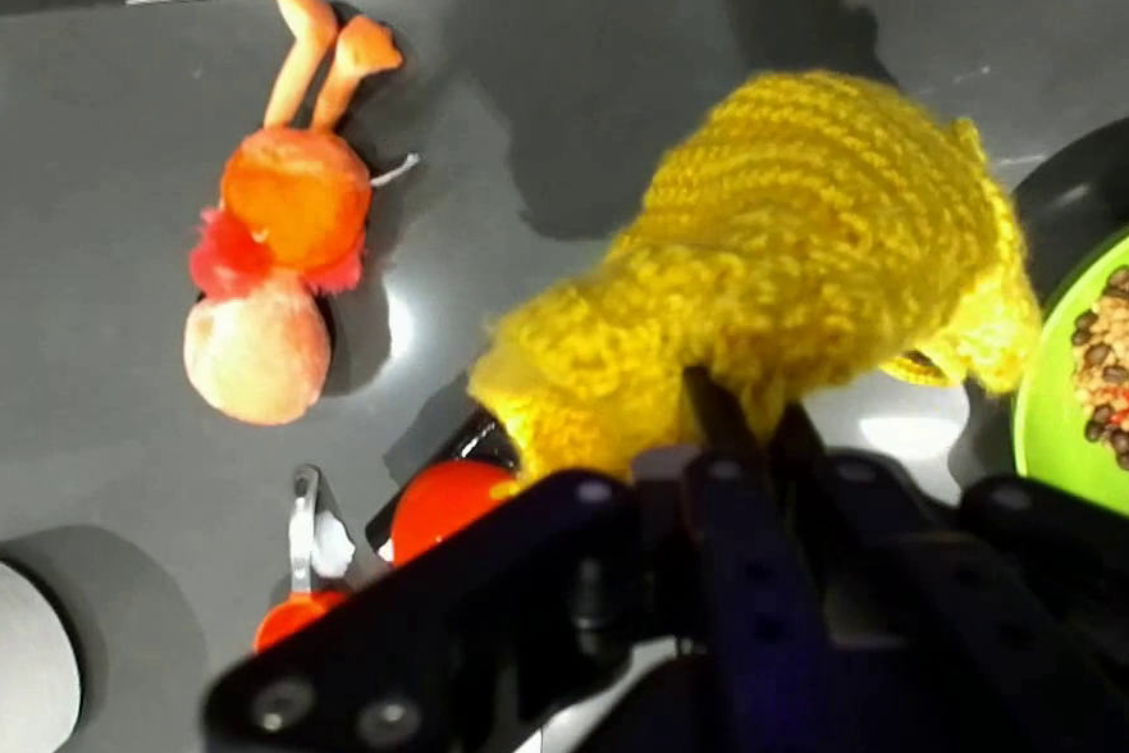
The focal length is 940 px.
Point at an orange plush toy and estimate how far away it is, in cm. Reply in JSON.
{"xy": [283, 228], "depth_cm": 47.4}
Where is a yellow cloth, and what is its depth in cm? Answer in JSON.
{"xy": [812, 260], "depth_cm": 17.0}
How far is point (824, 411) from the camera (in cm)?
48.0
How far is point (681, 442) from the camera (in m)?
0.16
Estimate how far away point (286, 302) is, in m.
0.50
